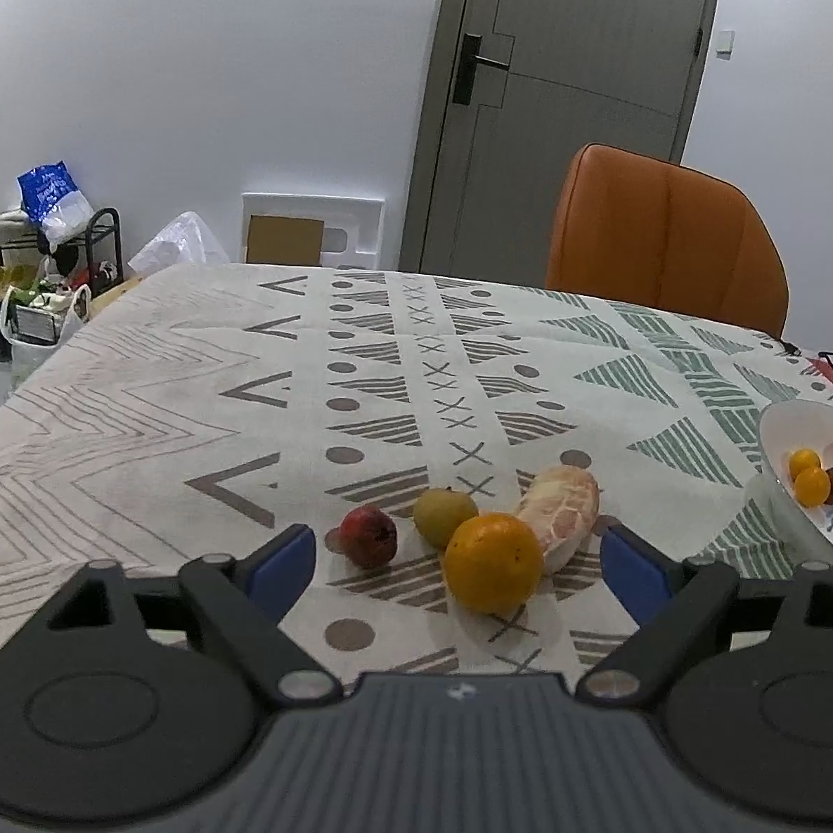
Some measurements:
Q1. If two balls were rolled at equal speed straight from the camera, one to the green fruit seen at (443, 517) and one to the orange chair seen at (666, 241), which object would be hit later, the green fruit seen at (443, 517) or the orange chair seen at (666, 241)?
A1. the orange chair

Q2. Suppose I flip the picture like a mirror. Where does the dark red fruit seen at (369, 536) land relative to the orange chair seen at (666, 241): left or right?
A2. right

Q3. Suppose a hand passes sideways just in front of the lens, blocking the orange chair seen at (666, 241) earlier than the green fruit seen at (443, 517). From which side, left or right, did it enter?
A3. right

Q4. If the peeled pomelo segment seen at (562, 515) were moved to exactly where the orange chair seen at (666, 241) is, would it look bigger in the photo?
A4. no

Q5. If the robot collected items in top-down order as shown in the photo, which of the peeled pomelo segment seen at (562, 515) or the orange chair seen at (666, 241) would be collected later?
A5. the peeled pomelo segment

